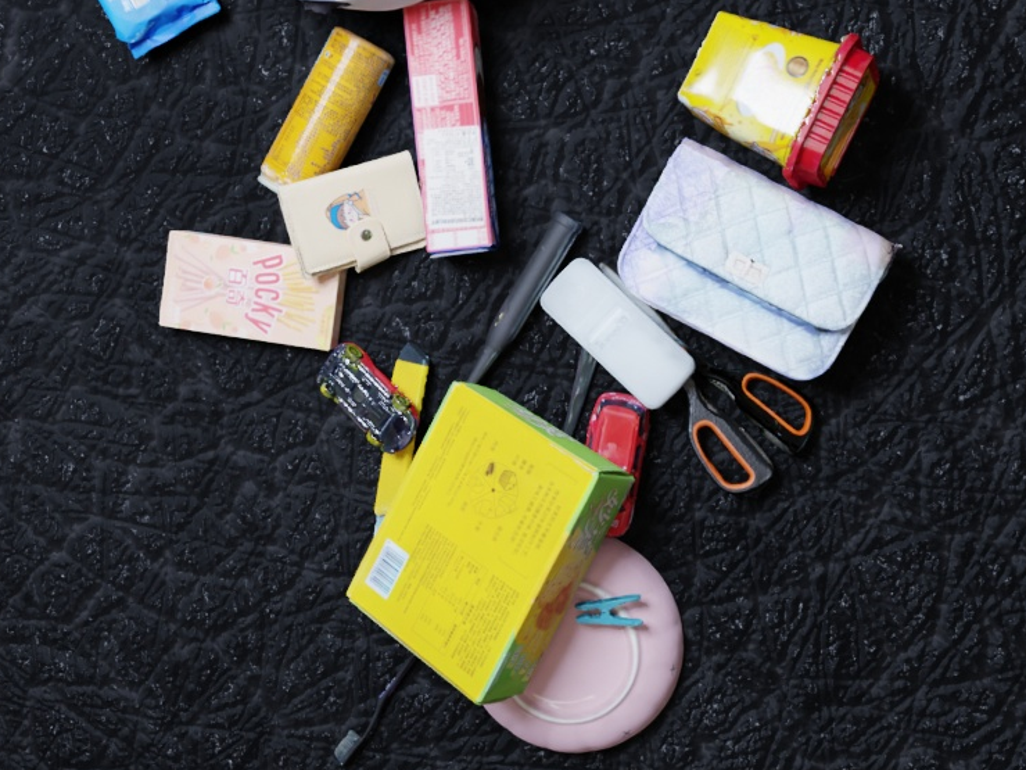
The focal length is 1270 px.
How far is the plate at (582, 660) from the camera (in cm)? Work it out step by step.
Edge pixels: (656, 568), (529, 744)
Actual size ≈ 18.2 cm
Size in pixels = √((656 - 529)² + (744 - 568)²) = 217 px
Distance from the camera = focal length × actual size / size in pixels = 1270 × 18.2 / 217 = 106.5 cm
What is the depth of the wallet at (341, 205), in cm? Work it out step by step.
Edge pixels: (288, 238), (421, 199)
Actual size ≈ 11.5 cm
Size in pixels = √((421 - 288)² + (238 - 199)²) = 139 px
Distance from the camera = focal length × actual size / size in pixels = 1270 × 11.5 / 139 = 105.1 cm
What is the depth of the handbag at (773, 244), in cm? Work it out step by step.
Edge pixels: (643, 206), (859, 319)
Actual size ≈ 19.4 cm
Size in pixels = √((859 - 643)² + (319 - 206)²) = 244 px
Distance from the camera = focal length × actual size / size in pixels = 1270 × 19.4 / 244 = 101.0 cm
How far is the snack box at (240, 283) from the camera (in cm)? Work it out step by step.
Edge pixels: (163, 277), (342, 303)
Actual size ≈ 15.7 cm
Size in pixels = √((342 - 163)² + (303 - 277)²) = 181 px
Distance from the camera = focal length × actual size / size in pixels = 1270 × 15.7 / 181 = 110.2 cm
